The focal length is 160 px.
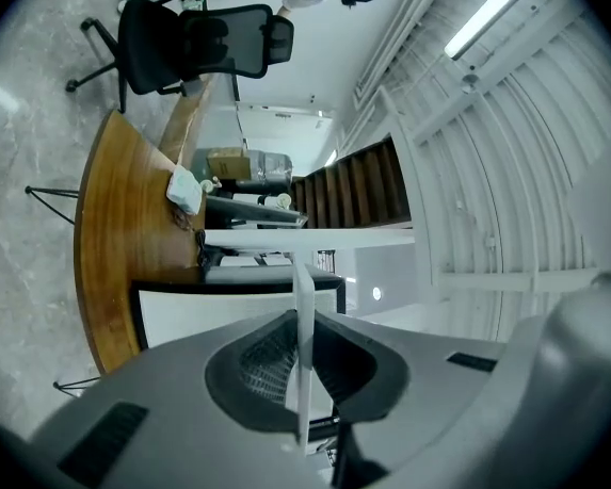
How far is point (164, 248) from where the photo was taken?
0.407 metres

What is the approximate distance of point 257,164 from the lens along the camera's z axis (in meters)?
2.161

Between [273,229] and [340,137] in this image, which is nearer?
[273,229]

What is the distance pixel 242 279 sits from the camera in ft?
1.102

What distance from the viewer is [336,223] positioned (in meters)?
2.764

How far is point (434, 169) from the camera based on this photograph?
1.567 meters

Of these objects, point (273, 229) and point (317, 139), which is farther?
point (317, 139)

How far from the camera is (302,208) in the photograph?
3.299m

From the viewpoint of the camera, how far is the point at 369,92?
191.8 cm

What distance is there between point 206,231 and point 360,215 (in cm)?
209.9

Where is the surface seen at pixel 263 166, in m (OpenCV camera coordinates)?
(-0.617, -1.162, 2.198)

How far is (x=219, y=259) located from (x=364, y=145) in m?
3.006

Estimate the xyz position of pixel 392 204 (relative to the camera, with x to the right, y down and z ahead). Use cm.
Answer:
(123.9, -55.9, 209.0)

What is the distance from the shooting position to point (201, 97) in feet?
3.662

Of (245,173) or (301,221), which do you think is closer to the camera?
(301,221)

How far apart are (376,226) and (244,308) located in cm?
236.6

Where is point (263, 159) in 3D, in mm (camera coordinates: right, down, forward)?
(-620, -1281, 2182)

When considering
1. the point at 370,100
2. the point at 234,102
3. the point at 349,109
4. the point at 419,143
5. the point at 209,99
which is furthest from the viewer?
the point at 349,109

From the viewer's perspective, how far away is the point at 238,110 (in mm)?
2505

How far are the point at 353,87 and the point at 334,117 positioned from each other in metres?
0.839

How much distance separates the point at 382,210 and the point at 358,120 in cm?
179.3

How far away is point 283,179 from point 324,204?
100.1 centimetres

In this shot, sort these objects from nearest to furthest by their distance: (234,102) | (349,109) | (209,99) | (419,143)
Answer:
(209,99) < (419,143) < (234,102) < (349,109)
